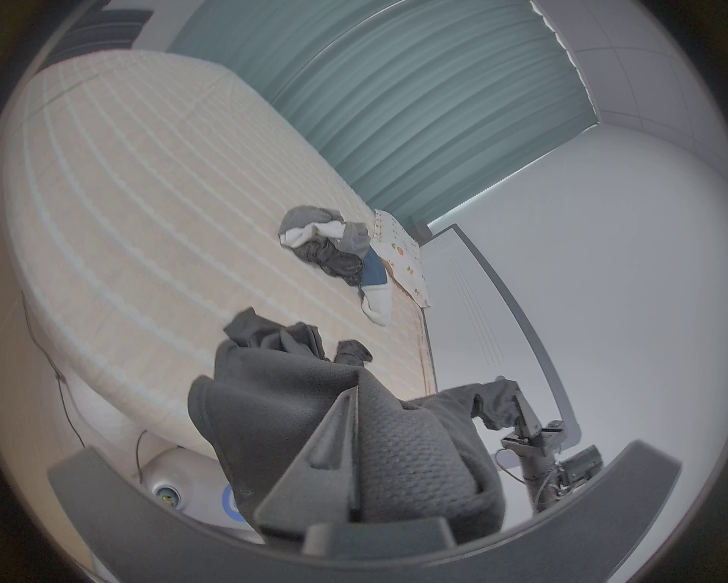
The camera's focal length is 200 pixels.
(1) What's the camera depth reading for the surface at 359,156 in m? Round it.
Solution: It's about 1.4 meters away.
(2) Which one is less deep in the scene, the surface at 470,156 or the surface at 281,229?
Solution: The surface at 281,229 is nearer the lens.
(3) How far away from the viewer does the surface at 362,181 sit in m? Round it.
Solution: Roughly 1.5 meters.
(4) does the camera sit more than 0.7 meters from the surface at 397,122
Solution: yes
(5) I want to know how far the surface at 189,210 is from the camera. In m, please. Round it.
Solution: Around 0.3 meters.
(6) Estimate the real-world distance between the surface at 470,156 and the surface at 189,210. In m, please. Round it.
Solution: Roughly 1.9 meters.
